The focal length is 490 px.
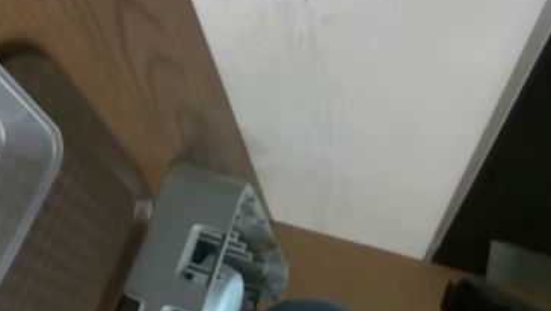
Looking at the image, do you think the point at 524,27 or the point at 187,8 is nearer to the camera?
the point at 524,27

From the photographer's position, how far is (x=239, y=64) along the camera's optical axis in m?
0.663

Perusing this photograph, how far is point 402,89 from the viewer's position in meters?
0.627

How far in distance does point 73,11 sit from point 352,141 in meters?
0.499

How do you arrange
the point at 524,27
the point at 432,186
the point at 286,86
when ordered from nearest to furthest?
the point at 524,27 < the point at 286,86 < the point at 432,186

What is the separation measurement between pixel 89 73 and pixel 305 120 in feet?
1.318

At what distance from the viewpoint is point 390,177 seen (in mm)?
857

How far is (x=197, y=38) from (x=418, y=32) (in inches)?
10.19

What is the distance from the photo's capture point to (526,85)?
1.891 feet

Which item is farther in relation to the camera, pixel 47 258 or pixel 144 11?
pixel 144 11

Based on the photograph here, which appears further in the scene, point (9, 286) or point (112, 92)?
point (112, 92)

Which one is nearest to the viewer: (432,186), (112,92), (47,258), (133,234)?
(47,258)

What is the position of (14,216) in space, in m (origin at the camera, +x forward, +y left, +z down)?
(0.233, 0.131, 0.031)

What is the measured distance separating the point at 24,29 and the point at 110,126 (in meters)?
0.148

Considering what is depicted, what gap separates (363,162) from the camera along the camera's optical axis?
32.66 inches

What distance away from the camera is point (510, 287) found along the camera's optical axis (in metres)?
1.120

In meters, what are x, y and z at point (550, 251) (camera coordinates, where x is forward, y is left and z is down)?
(1.037, -0.529, 0.185)

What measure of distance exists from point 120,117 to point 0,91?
10.30 inches

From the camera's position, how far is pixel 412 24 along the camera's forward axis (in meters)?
0.521

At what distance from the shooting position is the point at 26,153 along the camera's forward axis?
0.243 meters

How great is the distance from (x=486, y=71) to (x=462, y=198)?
0.352 meters

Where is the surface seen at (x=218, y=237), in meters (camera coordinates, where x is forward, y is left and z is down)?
(0.565, 0.067, 0.094)

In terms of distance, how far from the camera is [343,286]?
116.5cm
